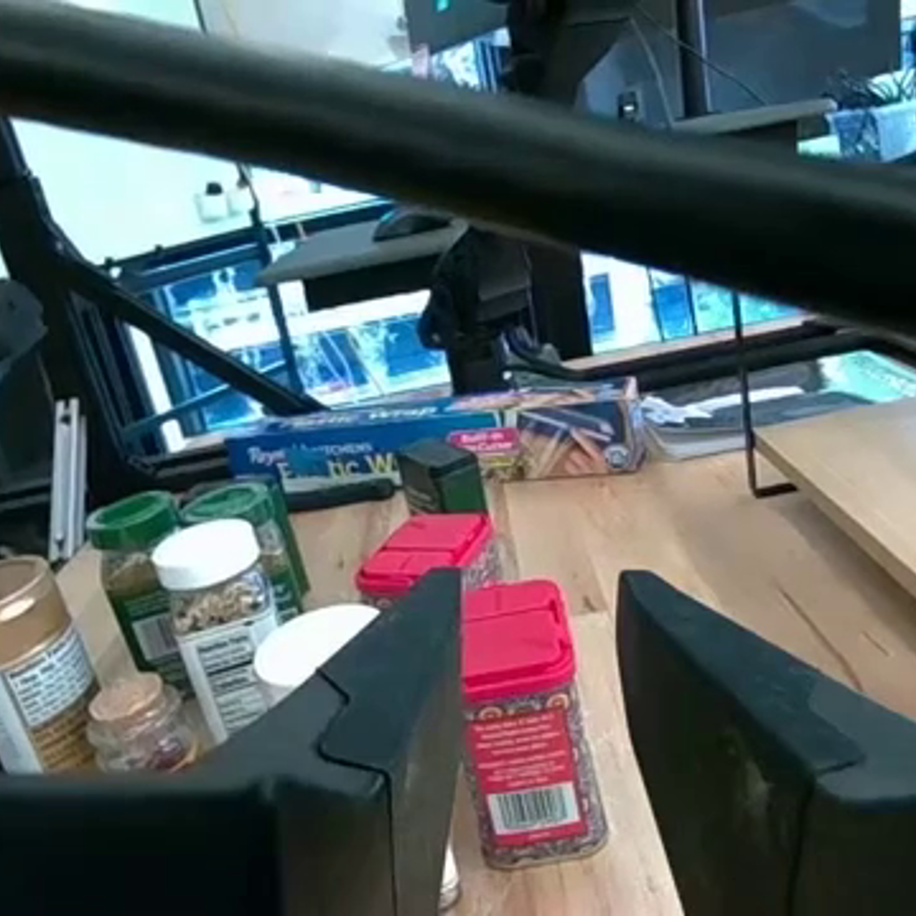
For the white-lidded jar at (204,558), what's the left/right correction for the gripper?
(A) 12.0 centimeters right
(B) 12.0 centimeters left
(B)

The green-lidded jar at (131,522): left or right of the hand?
(A) right
(B) left
(B)

Along the line the hand is pointing, how far ahead of the fingertips does the white-lidded jar at (204,558) lie?
(A) 21.2 centimeters
(B) 39.2 centimeters
(A)

tell me up or down in the wrist image to point at the red-lidded jar at (533,774)
(A) up
(B) down
(B)

How far in front of the tool tip does the green-lidded jar at (131,522) sit along the approach axis, ignoring sideways offset?
(A) 27.5 centimeters
(B) 7.7 centimeters
(C) 52.1 centimeters
(D) 14.6 centimeters
(A)

